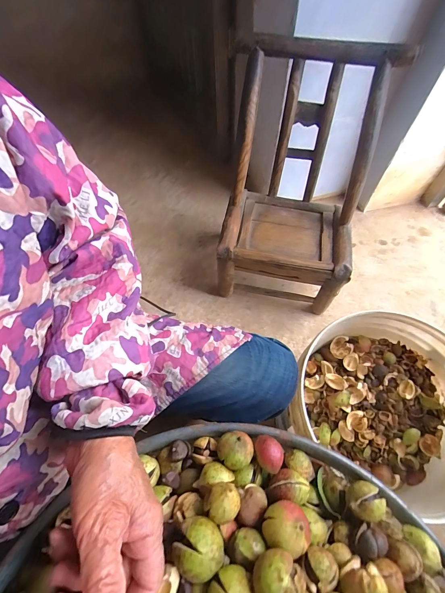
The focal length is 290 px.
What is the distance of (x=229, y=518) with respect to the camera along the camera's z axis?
273 millimetres

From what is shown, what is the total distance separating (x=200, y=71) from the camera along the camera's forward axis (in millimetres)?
1030

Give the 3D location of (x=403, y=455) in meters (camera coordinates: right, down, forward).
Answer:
(0.332, 0.293, 0.538)

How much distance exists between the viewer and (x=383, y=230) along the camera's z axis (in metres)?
1.084

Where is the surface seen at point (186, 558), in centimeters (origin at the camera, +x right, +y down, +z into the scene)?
(-3.1, 21.9, 24.5)

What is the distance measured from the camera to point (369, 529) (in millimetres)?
287

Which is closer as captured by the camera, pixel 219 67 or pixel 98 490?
pixel 98 490

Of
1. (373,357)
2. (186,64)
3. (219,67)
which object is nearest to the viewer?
(373,357)

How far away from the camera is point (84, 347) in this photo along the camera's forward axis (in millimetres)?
245

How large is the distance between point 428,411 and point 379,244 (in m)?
0.681

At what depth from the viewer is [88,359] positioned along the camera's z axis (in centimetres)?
24.0

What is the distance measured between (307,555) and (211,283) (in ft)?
2.471

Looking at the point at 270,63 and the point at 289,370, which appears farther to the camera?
the point at 270,63

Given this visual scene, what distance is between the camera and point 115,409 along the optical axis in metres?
0.218

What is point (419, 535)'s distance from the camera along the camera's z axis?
0.297 m

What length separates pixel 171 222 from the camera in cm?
110.4

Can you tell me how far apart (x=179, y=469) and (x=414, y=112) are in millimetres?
1045

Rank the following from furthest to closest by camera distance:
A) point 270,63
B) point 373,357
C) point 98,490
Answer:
point 270,63 → point 373,357 → point 98,490

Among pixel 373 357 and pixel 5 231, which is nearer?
pixel 5 231

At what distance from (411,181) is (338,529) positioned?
3.748 ft

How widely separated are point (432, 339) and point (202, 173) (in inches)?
50.19

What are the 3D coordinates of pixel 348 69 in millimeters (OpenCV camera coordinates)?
(302, -548, 706)

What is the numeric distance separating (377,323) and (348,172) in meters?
0.712
